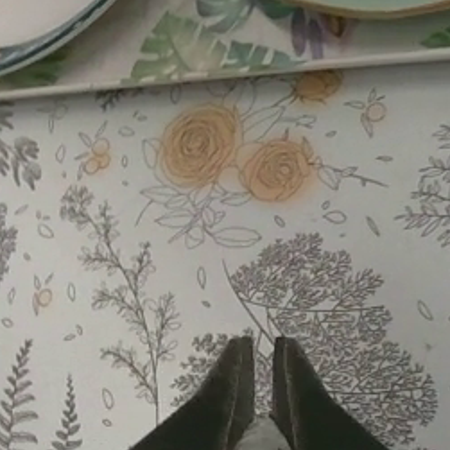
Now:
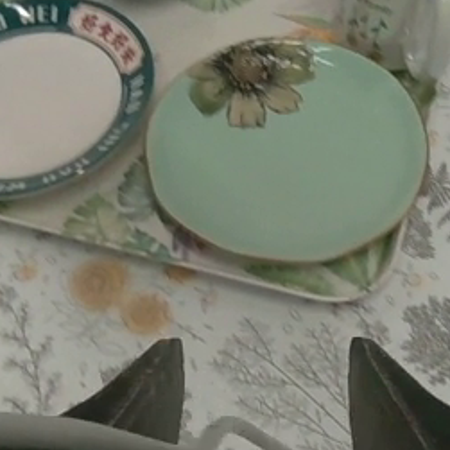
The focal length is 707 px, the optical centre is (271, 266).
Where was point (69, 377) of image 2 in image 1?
[184, 297]
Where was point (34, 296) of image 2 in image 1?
[115, 191]
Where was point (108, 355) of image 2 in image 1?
[234, 248]
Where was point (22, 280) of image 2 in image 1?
[95, 173]
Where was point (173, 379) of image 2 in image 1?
on the gripper
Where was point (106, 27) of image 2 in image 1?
out of view
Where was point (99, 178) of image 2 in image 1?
out of view
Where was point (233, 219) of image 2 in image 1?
out of view
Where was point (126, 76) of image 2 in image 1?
out of view
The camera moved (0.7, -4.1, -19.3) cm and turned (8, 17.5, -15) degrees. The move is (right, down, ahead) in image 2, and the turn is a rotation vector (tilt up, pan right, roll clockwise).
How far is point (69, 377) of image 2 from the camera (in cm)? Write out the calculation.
In image 1: (184, 297)
Lens distortion: small
Corrected for the turn = (184, 297) rotated by (-8, -17.5, 15) degrees = (-72, 348)
Disparity in x = -72 - 69 = -141 px
Pixels from centre = -72 - 271 = -343 px
Depth = (focal length * move right - pixels from centre * move ahead) / disparity = (707 * 0.7 - (-343) * (-19.3)) / (-141) = (494.9 - 6619.9) / (-141) = -6125 / (-141) = 43.4 cm
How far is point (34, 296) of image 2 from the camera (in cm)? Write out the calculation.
In image 1: (115, 191)
Lens distortion: small
Corrected for the turn = (115, 191) rotated by (-8, -17.5, 15) degrees = (-115, 214)
Disparity in x = -115 - 34 = -149 px
Pixels from centre = -115 - 271 = -386 px
Depth = (focal length * move right - pixels from centre * move ahead) / disparity = (707 * 0.7 - (-386) * (-19.3)) / (-149) = (494.9 - 7449.8) / (-149) = -6954.9 / (-149) = 46.7 cm
